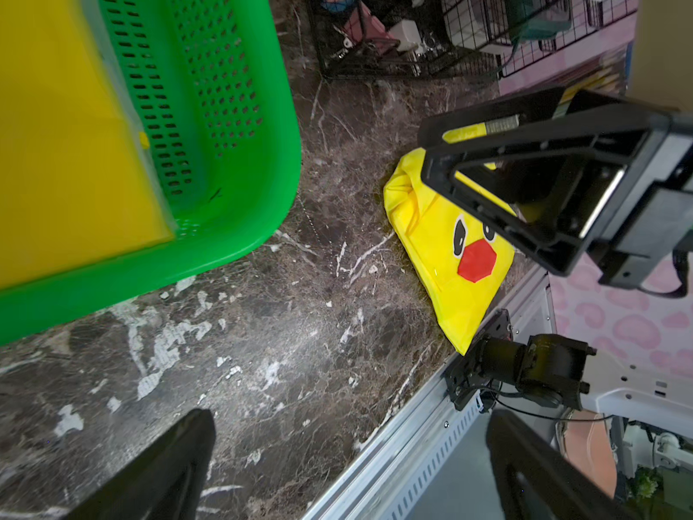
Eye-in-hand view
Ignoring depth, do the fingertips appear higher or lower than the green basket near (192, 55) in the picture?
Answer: lower
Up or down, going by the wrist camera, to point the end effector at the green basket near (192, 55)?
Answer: up
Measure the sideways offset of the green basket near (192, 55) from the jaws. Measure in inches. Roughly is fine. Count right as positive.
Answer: -5
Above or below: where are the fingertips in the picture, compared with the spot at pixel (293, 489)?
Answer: above
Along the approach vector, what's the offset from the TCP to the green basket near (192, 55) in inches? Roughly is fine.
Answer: 7
